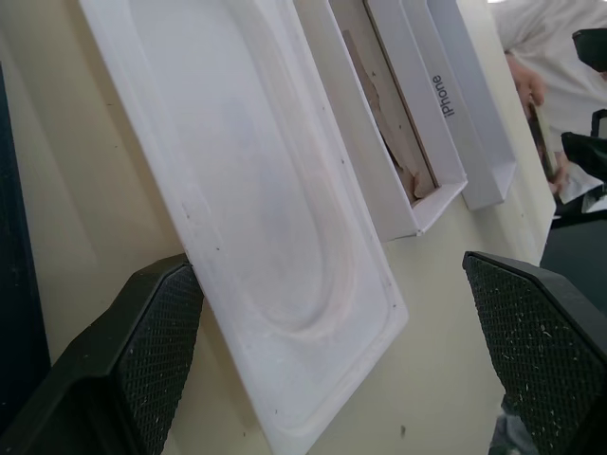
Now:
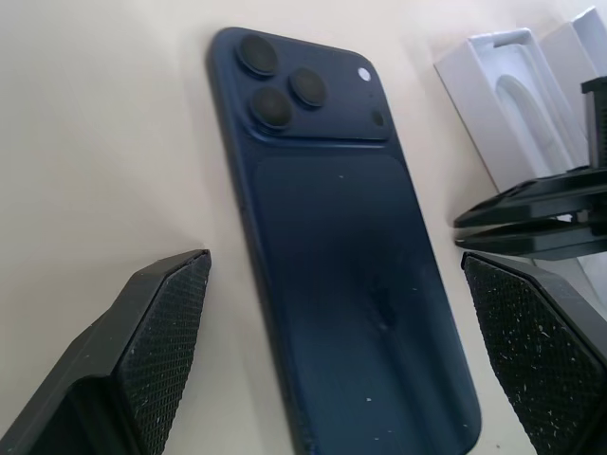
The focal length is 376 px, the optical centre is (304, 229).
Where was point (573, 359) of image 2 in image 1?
on the gripper
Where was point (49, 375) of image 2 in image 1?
on the gripper
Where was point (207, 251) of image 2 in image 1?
moved
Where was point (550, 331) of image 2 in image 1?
on the gripper
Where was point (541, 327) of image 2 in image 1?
on the gripper
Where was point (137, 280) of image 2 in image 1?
on the gripper
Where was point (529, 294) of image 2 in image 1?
on the gripper
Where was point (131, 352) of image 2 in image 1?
on the gripper
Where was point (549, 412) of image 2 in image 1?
on the gripper
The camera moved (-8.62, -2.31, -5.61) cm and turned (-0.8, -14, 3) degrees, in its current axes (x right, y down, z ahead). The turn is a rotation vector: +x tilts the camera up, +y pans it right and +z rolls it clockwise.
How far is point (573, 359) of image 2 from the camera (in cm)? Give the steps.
In image 1: it moves with the camera, so can't triangulate
Depth by eye ≈ 6.0 cm
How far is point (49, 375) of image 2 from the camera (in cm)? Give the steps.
In image 1: it moves with the camera, so can't triangulate
Depth by eye ≈ 5.7 cm
